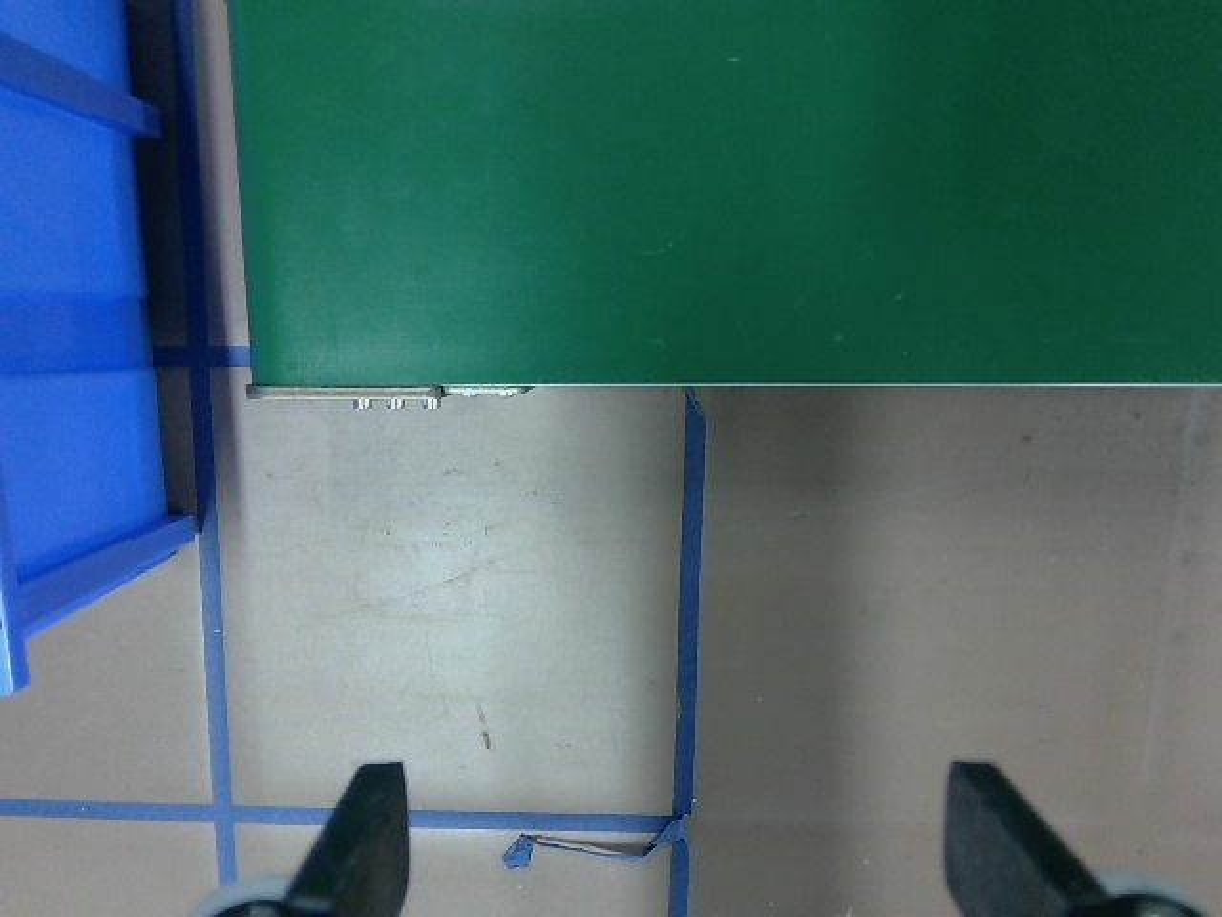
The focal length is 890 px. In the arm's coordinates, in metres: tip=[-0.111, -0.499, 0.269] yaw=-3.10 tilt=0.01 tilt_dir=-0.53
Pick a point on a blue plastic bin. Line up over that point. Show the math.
Blue plastic bin: at (86, 524)
Going straight down, the gripper lands at: (648, 517)
Error right in the picture ≈ -0.233 m
Error up in the picture ≈ 0.014 m
Picture right, in the arm's axes = (cos(yaw), sin(yaw)) = (cos(-3.10), sin(-3.10)) = (-0.999, -0.042)
Picture up, in the arm's axes = (-sin(yaw), cos(yaw)) = (0.042, -0.999)
Move = error right × picture right + error up × picture up = -0.233 × (-0.999, -0.042) + 0.014 × (0.042, -0.999) = (0.233, -0.004) m
New position = tip + move = (-0.111, -0.499) + (0.233, -0.004) = (0.122, -0.503) m
Length of the move = √(0.233² + (-0.004)²) = 0.233 m
Lined up to begin with (within 0.02 m)? 0.233 ≥ 0.02, so no
